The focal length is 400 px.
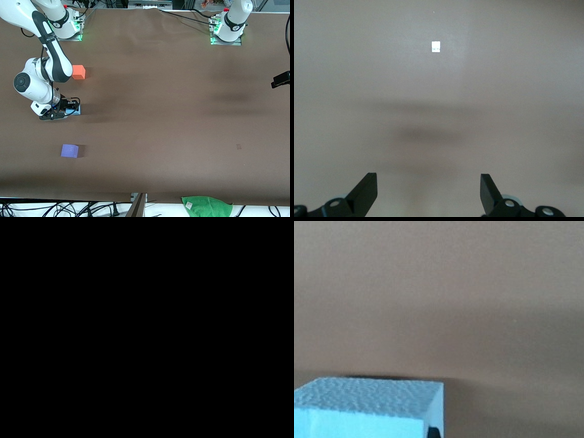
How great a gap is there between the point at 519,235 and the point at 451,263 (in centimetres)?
3.4

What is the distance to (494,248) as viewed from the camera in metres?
0.190

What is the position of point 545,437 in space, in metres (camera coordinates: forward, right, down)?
(0.209, 0.052, 0.053)

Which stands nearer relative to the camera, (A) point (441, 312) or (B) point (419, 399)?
(B) point (419, 399)

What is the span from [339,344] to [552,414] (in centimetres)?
11.2

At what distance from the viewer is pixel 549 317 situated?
197mm

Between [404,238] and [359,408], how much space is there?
87mm

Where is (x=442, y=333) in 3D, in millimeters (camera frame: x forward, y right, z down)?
(199, 1, 2)

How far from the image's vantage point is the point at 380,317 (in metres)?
0.198

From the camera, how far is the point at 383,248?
191mm

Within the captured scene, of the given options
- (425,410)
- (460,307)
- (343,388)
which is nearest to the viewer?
(425,410)

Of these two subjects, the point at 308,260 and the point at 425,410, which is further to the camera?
the point at 308,260

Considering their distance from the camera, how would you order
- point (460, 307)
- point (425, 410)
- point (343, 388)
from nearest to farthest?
point (425, 410), point (343, 388), point (460, 307)

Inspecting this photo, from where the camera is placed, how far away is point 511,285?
194 millimetres

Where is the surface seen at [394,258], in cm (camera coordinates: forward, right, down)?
(19.2, -2.2, -3.5)

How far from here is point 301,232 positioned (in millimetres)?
190

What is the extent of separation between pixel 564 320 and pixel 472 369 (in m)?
0.049

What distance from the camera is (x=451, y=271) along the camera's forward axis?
0.193 m

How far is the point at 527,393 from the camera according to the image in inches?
8.05

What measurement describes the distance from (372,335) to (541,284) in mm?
86

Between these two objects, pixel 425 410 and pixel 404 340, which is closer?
pixel 425 410

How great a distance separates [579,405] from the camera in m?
0.205
